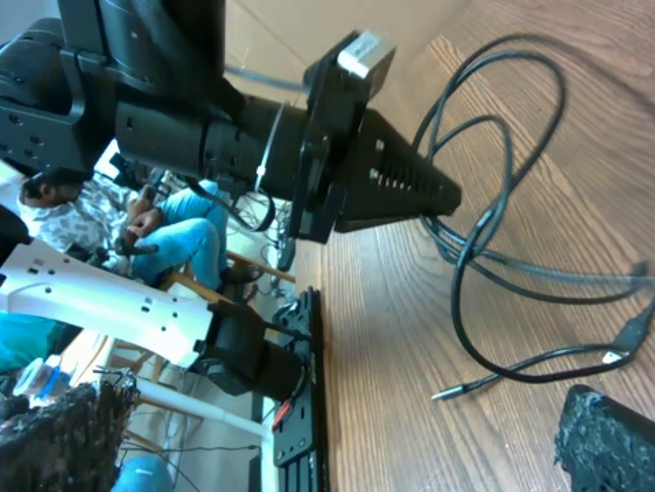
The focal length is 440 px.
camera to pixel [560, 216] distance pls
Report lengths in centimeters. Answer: 41.5
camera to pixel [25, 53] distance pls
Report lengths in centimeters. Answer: 24.0
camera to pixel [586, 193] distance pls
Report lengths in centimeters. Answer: 40.5
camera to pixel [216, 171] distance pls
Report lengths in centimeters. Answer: 25.6
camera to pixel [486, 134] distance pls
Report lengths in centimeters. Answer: 56.7
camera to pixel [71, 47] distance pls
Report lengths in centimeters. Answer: 22.2
